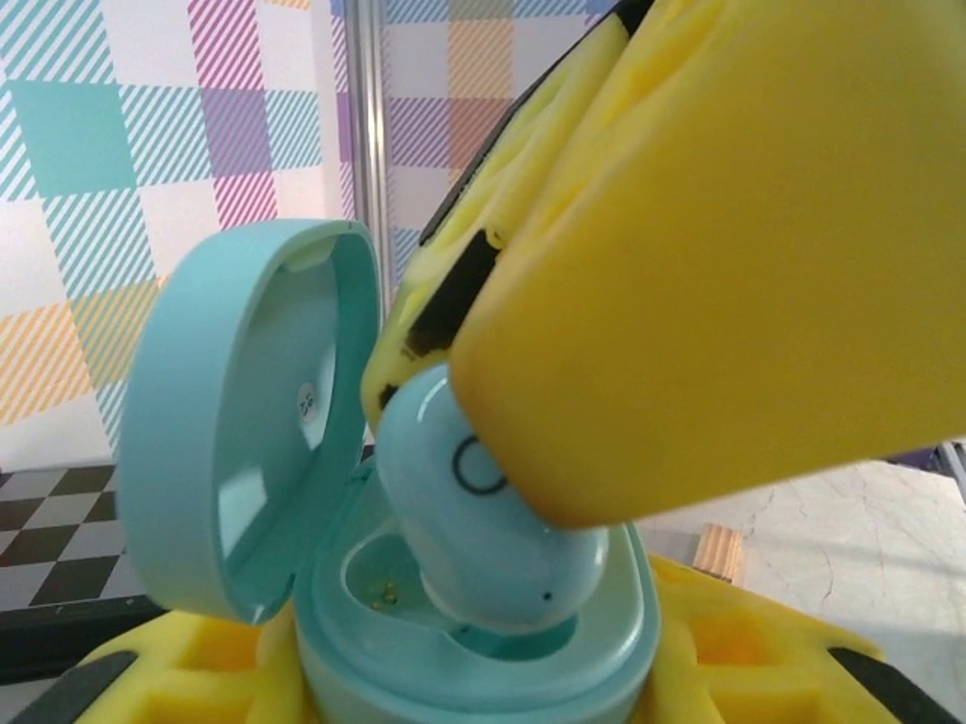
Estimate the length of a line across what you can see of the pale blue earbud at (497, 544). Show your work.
Actual size ≈ 2.4 cm
Endpoints: (382, 425), (568, 617)
Size in the image = sqrt((568 - 382)^2 + (617 - 425)^2) = 267 px
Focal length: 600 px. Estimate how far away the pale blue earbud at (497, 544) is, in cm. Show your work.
Distance = focal length * actual size / size in the image = 600 * 2.4 / 267 = 5.4 cm
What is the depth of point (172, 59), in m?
0.565
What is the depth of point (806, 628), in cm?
6.6
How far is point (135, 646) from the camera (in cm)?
6.2
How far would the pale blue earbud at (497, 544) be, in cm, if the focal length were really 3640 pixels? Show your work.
Distance = focal length * actual size / size in the image = 3640 * 2.4 / 267 = 32.7 cm
